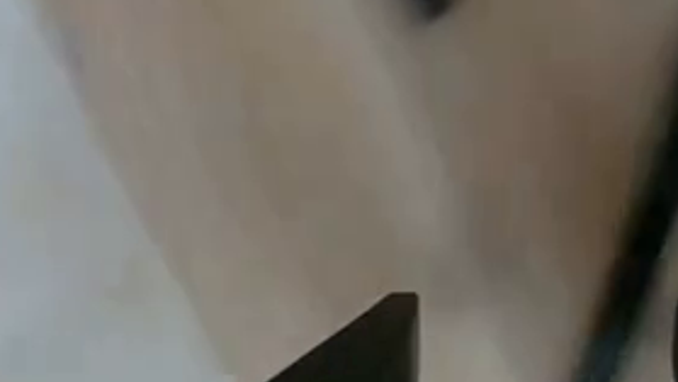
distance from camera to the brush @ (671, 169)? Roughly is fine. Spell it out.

ten centimetres

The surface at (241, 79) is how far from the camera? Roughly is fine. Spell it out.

eleven centimetres

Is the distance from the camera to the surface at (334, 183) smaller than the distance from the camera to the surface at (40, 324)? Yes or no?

yes

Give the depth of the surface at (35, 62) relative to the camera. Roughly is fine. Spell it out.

twelve centimetres

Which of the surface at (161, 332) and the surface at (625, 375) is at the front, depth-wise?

the surface at (625, 375)

